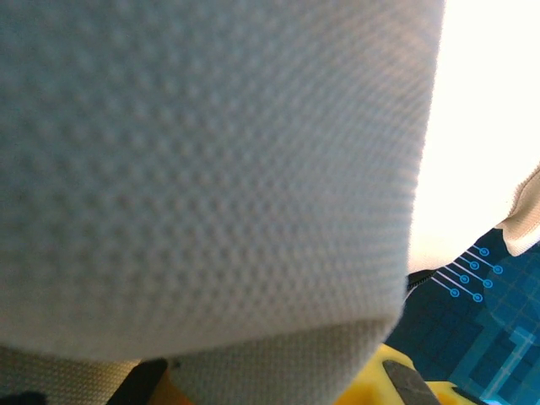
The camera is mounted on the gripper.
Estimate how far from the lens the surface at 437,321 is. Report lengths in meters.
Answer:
0.701
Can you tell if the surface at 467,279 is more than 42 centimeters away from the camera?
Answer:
yes
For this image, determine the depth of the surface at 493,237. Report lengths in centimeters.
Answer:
71.1
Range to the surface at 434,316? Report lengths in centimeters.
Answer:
70.5
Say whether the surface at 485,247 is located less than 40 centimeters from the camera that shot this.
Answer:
no
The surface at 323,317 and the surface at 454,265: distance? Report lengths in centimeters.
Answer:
78.7
